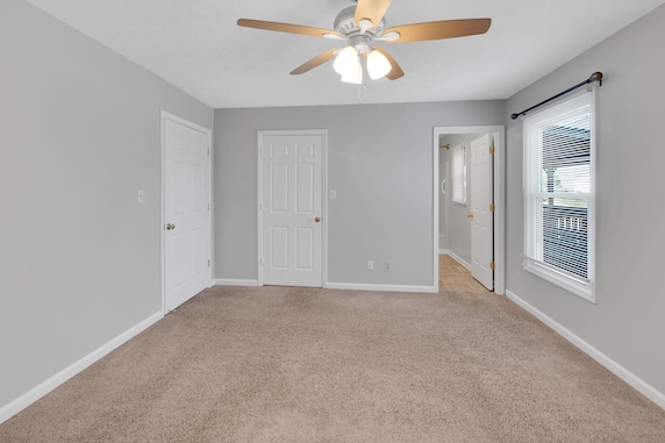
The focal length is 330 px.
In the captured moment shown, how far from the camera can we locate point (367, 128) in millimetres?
4073

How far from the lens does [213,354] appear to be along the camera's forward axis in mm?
2467

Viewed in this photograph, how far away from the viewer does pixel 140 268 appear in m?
2.82

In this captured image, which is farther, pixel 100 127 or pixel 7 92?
pixel 100 127

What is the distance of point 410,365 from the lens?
2368 millimetres

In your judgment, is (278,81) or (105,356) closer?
(105,356)

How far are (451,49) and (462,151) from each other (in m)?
3.57

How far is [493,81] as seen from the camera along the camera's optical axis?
3.29 meters

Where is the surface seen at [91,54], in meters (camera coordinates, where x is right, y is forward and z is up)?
(-1.74, 2.24, 1.20)

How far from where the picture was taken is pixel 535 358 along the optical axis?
2.51 m

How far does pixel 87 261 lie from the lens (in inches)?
88.5

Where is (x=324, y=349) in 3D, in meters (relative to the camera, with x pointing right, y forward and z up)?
(-0.07, 2.58, -1.01)

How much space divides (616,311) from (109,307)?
3691 mm

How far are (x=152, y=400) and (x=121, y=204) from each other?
153 cm

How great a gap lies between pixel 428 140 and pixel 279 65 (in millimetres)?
2066

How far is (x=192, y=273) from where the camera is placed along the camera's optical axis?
3741 millimetres

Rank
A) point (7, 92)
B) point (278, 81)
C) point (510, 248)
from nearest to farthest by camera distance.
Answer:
1. point (7, 92)
2. point (278, 81)
3. point (510, 248)

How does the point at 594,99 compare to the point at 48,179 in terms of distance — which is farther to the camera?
the point at 594,99

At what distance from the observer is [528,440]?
1.67 m

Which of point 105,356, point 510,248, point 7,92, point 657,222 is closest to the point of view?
point 7,92

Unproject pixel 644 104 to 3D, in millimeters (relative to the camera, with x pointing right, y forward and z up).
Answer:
(1915, 2083, 726)

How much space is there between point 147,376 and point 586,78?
153 inches

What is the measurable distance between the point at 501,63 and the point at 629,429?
2647 millimetres
